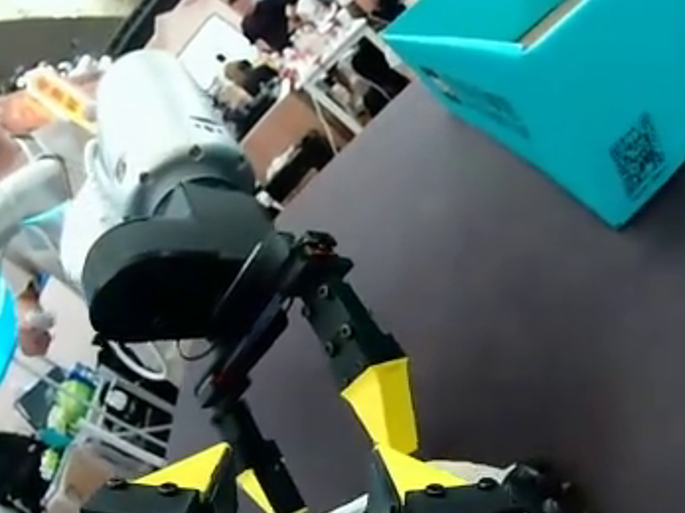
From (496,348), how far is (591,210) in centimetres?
12.6

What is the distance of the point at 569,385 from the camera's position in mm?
210

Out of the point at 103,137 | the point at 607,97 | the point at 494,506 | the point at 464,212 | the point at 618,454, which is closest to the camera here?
the point at 494,506

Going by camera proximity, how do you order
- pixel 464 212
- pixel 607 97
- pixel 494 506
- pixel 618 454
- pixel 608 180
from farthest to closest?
pixel 464 212
pixel 608 180
pixel 607 97
pixel 618 454
pixel 494 506

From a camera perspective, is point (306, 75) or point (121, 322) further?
point (306, 75)

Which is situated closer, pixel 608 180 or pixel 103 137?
pixel 608 180

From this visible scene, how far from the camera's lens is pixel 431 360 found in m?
0.309

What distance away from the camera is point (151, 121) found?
9.60 inches

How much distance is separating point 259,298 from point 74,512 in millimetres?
2112

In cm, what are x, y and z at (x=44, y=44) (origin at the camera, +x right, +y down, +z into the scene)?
(-408.6, -318.5, 421.9)

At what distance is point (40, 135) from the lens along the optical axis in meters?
0.869

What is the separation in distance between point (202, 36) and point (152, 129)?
6.750 metres

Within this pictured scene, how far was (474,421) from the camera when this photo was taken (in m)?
0.245

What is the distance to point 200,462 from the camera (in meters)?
0.095

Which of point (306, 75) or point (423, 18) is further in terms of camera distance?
point (306, 75)

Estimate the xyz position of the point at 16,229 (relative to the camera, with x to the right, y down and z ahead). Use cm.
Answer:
(-50.9, -5.6, 50.9)

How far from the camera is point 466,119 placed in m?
0.465

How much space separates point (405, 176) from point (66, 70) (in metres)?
6.644

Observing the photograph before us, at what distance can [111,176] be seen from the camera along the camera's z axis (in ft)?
0.827

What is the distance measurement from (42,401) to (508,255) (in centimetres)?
222.7

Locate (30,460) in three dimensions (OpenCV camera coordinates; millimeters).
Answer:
(-1618, 1040, 1520)

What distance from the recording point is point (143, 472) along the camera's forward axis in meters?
1.758

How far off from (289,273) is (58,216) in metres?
0.585
